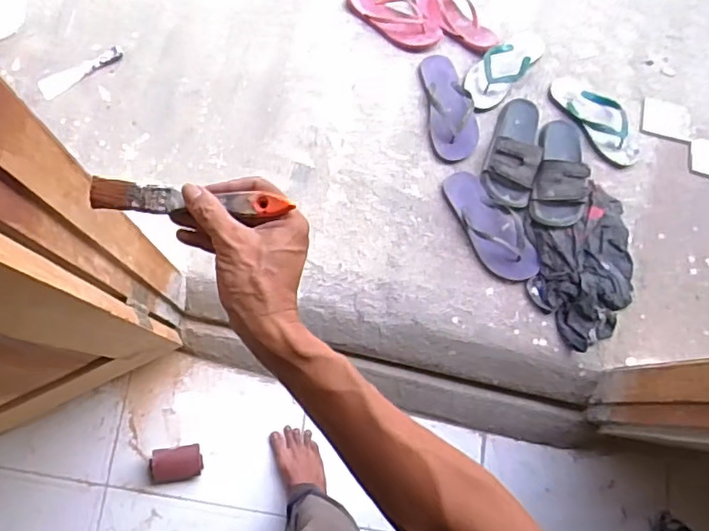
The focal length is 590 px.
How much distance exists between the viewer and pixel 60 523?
1186 mm

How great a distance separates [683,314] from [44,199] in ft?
3.914

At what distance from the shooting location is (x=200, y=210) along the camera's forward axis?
0.433 m

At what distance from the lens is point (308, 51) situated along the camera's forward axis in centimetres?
134.8

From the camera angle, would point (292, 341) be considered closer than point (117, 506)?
Yes

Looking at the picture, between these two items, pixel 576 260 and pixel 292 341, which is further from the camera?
pixel 576 260

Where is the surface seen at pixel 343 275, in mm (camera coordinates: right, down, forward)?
(-27, 21, 1233)

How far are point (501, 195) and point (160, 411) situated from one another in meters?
0.862

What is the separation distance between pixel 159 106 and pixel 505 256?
81.8 cm

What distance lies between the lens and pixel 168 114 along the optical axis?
129.3cm

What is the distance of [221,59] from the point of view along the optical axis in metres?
1.339

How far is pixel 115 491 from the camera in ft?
3.976

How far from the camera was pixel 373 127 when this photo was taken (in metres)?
1.319

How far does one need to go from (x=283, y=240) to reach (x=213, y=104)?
0.977 m

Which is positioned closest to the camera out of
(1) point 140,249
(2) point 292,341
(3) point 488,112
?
(2) point 292,341

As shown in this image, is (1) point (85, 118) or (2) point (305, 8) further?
(2) point (305, 8)

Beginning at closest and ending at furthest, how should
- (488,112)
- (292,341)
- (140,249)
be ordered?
(292,341), (140,249), (488,112)

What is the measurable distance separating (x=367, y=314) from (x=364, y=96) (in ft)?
1.610

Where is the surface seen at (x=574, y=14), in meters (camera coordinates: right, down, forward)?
(0.513, -0.598, 1.482)

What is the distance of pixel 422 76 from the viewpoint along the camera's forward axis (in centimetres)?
135.8

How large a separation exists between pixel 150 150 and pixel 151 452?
65.2 cm

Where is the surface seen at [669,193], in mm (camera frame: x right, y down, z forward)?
(643, -149, 1316)

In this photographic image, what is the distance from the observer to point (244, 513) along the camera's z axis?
1.240 m
